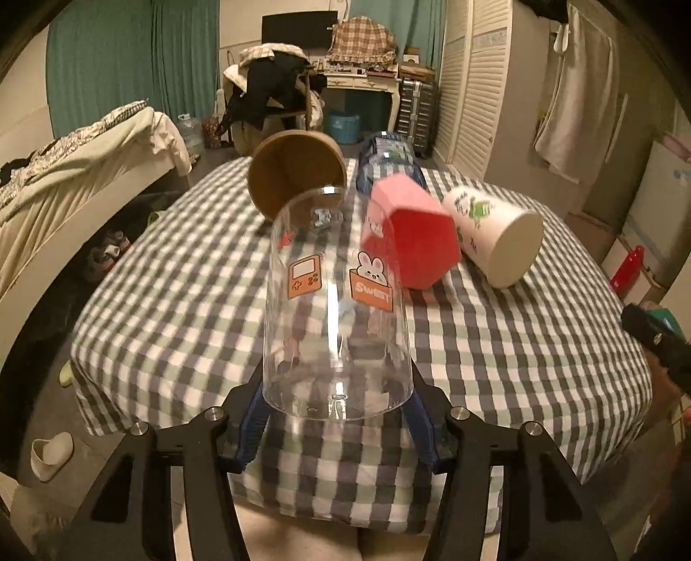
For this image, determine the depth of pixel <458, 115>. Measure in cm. 140.5 centimetres.
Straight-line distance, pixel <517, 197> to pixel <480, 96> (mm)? 1319 millimetres.
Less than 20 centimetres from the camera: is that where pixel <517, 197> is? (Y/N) N.
